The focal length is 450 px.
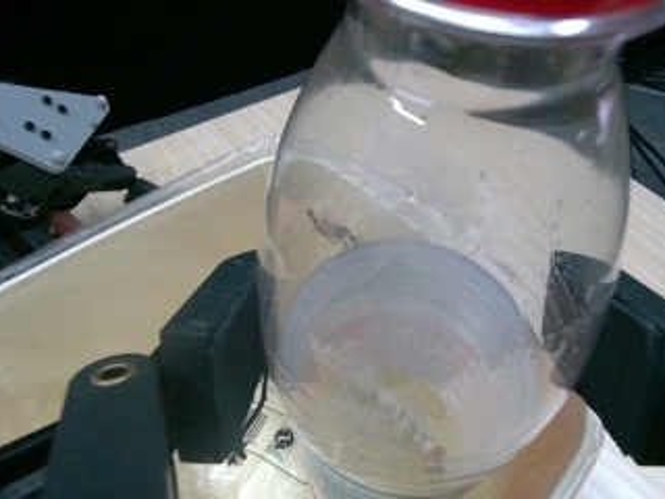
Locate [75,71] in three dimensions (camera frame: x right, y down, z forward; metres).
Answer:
(-0.568, -0.396, 1.051)

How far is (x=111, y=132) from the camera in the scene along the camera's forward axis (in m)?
1.184

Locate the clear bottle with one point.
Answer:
[441,281]

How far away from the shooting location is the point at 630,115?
1455 mm

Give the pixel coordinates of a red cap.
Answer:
(522, 11)

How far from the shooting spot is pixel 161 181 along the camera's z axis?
15.23 inches

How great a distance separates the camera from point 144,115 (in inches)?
47.44

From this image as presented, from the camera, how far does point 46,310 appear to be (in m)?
0.165

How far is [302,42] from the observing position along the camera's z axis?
1.342 meters

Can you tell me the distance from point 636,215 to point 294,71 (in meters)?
1.203

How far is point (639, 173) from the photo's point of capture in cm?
127.0

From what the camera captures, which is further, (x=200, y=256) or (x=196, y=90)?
(x=196, y=90)

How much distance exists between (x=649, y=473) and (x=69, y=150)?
0.361 m

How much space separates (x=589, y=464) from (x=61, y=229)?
31.9 centimetres

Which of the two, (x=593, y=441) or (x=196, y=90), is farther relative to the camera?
(x=196, y=90)

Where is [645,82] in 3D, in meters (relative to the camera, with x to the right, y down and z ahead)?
(1.159, -0.621, 1.569)

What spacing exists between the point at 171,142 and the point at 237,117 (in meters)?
0.067

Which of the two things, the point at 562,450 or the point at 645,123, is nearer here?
the point at 562,450

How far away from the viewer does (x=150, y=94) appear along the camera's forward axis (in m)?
1.178
